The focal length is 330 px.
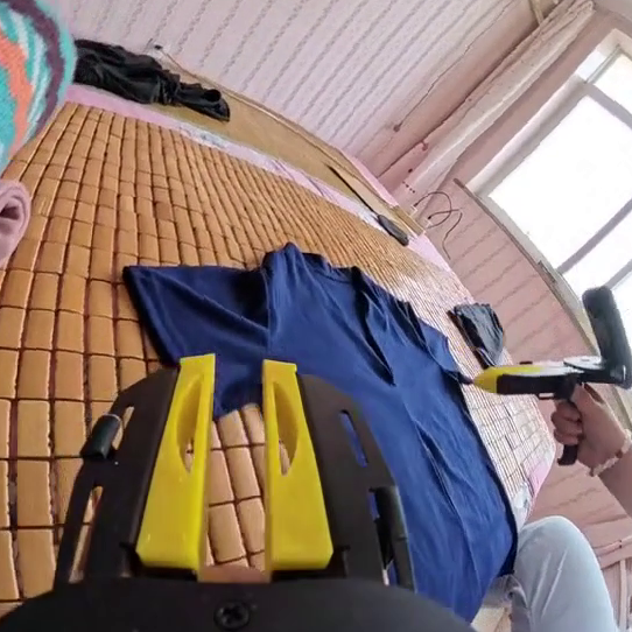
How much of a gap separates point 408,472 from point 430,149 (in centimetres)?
227.3

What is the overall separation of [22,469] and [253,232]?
44.0 cm

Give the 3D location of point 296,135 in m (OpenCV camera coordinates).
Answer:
(-0.057, -0.835, 1.418)

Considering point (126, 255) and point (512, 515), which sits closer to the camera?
point (126, 255)

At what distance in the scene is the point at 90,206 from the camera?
0.298 meters

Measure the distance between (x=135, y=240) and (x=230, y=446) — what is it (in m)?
0.237

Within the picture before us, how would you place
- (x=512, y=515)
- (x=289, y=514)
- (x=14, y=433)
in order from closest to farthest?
1. (x=289, y=514)
2. (x=14, y=433)
3. (x=512, y=515)

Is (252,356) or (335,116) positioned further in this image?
(335,116)

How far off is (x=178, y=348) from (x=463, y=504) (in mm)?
439

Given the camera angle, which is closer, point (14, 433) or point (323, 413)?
point (323, 413)

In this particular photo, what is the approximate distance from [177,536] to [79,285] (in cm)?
26.0

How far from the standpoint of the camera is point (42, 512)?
0.116 meters

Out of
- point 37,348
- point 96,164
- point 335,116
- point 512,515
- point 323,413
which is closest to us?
point 323,413

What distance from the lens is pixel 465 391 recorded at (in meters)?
0.679

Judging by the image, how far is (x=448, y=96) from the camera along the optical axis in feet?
6.380

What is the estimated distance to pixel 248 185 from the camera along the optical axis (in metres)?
0.631

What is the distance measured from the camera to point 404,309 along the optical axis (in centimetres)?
68.7

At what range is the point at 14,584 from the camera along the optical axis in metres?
0.080

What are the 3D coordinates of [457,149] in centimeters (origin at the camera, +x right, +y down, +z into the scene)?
(99.0, -111.8, 202.0)

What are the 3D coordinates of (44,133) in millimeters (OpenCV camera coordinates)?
(-378, -293, 336)

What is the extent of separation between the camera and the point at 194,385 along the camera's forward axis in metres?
0.097

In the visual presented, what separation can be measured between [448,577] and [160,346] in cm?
41.0

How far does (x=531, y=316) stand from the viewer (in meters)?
1.766
